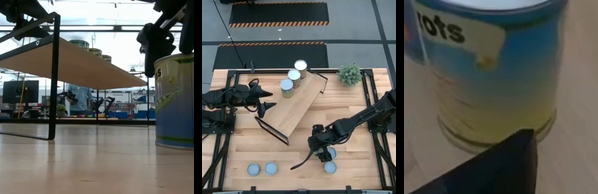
Question: Of the spot at (443, 63) and the spot at (519, 11), which one is farther from the camera?
Answer: The more distant is the spot at (443, 63).

Question: Of the spot at (450, 92) and the vegetable can @ (488, 44), which one is farther from the camera?
Answer: The more distant is the spot at (450, 92).

Question: Of the spot at (445, 4) and the spot at (425, 50), which one is farther from the camera?
Answer: The more distant is the spot at (425, 50).

Question: Depth reading at the spot at (483, 52)? I need it in centimetres.
Answer: About 17 cm from the camera.

Question: What's the depth to the spot at (526, 74)? I need it in centimetres.
Answer: Somewhere near 19 cm.

Question: How far apart are the vegetable can @ (488, 44) and the spot at (526, 74) in real space, point to point? I need it in centimetres.
Answer: 3 cm or so.

Question: How far is the spot at (450, 92) from the spot at (445, 4)? I need it in centimetres.
Answer: It comes to 5 cm.

